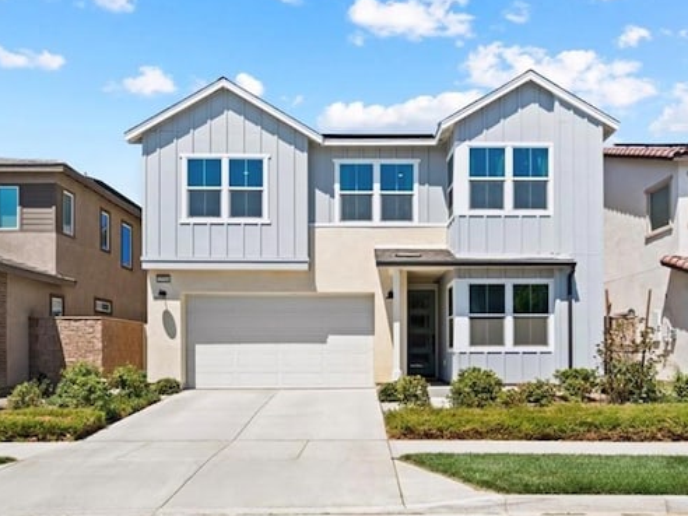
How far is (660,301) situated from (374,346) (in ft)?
24.4

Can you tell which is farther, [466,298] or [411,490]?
[466,298]

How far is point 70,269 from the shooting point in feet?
70.9

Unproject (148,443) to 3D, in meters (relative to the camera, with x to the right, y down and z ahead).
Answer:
(-2.86, 2.73, 11.51)

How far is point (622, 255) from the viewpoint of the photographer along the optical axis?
2146 cm

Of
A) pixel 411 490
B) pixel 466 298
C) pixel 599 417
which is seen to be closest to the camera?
pixel 411 490

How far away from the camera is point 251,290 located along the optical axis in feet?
60.4

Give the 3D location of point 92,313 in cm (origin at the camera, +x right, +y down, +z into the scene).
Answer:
(-756, 169, 2371)

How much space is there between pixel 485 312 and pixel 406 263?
218cm

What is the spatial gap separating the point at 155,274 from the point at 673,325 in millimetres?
12594

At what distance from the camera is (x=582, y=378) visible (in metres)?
16.0

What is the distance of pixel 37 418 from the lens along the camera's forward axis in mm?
12199

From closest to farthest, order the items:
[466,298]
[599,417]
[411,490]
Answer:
[411,490] → [599,417] → [466,298]

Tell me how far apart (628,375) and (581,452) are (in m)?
4.42

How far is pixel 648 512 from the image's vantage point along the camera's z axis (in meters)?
7.69

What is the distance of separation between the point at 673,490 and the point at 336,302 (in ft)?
37.4

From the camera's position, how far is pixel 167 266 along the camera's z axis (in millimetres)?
18004

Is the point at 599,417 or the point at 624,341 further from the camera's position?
the point at 624,341

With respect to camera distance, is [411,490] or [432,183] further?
[432,183]

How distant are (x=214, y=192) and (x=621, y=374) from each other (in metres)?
9.76

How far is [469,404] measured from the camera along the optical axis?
552 inches

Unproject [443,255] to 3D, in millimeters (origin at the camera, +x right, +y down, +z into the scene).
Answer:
(2281, -64, 17611)

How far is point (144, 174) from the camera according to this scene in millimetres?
18230
